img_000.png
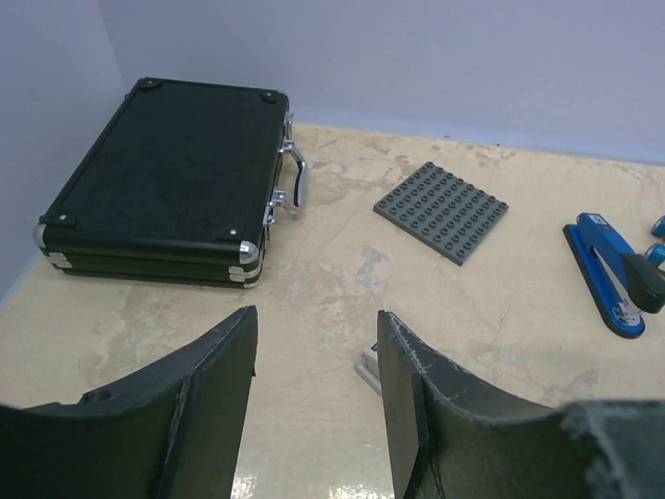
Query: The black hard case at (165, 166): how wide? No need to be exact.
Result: 24 cm
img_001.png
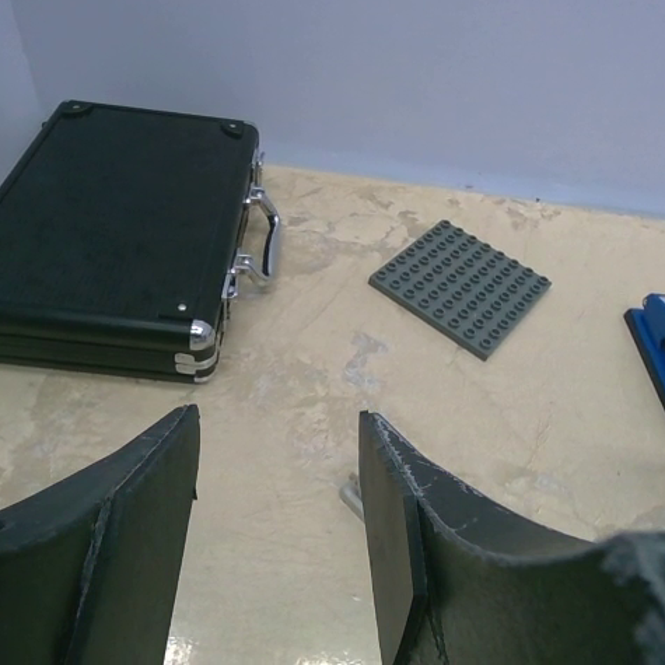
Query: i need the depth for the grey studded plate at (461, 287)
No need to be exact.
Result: 51 cm
